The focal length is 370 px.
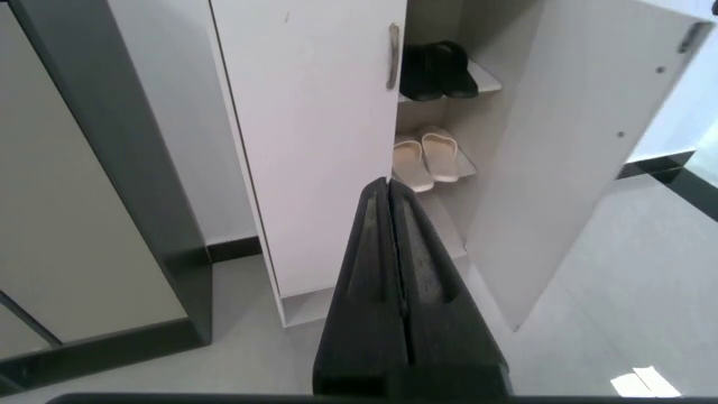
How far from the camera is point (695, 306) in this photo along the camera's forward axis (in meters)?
1.032

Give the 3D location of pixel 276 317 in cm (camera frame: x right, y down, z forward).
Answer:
(-21.3, 29.4, 100.1)

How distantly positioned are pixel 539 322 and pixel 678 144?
40.32 inches

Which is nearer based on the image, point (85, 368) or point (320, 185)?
point (320, 185)

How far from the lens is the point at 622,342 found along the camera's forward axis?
95.8cm

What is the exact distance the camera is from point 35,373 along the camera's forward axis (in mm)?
850

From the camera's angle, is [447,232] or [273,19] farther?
[447,232]

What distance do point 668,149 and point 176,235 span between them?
1737 mm

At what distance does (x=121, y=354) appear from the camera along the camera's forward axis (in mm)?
876

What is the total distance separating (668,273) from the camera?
109.9cm

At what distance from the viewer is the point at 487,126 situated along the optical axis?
0.795m

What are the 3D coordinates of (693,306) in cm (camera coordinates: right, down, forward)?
(95.2, 27.8, 103.2)

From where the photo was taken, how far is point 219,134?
863mm

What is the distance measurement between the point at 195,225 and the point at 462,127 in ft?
2.423

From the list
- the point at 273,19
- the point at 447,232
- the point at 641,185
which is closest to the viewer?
the point at 273,19

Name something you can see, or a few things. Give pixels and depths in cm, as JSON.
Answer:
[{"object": "closed door", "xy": [314, 124], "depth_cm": 57.8}]

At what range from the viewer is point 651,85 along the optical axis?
471 millimetres

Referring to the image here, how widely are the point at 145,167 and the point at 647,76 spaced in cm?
80.2
